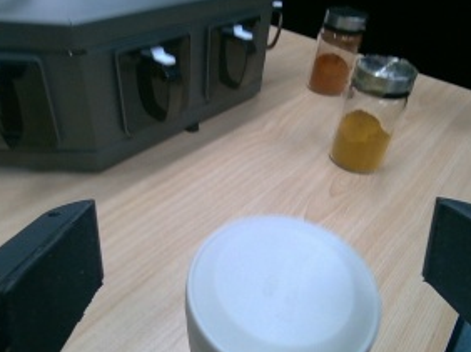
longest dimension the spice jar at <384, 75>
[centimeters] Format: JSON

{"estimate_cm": 11.7}

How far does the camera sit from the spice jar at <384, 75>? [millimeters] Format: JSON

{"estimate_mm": 332}

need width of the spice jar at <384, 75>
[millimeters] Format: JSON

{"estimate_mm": 56}

